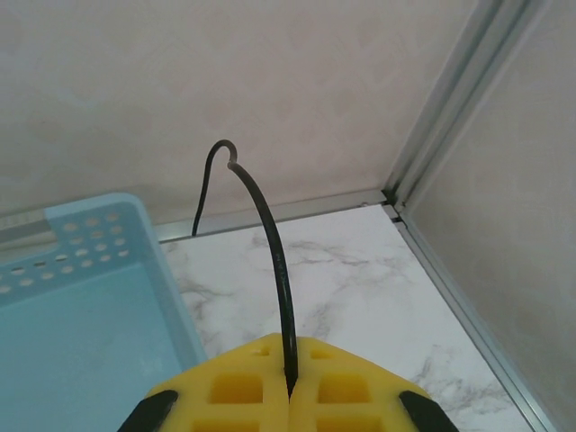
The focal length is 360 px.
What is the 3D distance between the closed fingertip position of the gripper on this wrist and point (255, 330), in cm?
22.7

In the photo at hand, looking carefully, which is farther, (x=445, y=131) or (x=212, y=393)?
(x=445, y=131)

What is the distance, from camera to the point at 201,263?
0.344m

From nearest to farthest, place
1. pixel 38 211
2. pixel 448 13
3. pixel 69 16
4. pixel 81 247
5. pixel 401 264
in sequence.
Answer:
1. pixel 69 16
2. pixel 38 211
3. pixel 81 247
4. pixel 448 13
5. pixel 401 264

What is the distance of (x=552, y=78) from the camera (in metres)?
0.301

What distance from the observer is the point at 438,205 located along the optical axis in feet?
1.452

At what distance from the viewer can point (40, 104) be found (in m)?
0.244

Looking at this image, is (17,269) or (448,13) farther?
(448,13)

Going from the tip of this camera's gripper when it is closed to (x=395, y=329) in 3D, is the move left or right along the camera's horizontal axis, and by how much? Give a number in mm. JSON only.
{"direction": "right", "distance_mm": 101}

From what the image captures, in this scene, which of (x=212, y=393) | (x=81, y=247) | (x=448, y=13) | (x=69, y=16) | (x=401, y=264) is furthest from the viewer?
(x=401, y=264)

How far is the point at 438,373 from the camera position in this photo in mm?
314

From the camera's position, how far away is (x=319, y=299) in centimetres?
34.1

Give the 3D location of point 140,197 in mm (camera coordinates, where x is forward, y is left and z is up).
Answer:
(344, 143, 21)

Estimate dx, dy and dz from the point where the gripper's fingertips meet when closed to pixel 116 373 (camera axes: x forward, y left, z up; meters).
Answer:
(0.172, 0.130, -0.082)

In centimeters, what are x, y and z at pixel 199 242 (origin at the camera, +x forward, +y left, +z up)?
(35.8, 9.0, -2.4)

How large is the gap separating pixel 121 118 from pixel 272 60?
0.127m

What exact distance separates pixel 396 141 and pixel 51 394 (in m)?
0.407

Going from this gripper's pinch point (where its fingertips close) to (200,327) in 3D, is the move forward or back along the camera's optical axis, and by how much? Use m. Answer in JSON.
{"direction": "forward", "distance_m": 0.211}

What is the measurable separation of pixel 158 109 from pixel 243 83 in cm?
7.0

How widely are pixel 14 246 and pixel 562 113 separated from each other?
0.444 m

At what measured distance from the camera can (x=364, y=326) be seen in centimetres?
33.1

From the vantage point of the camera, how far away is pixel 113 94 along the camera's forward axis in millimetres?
257

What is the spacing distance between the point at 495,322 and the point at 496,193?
0.464 ft

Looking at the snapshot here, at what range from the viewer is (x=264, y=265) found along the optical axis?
0.354 meters

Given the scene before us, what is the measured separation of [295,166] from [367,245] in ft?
0.389

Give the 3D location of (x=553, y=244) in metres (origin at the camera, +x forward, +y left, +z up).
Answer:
(0.323, -0.244, -0.024)
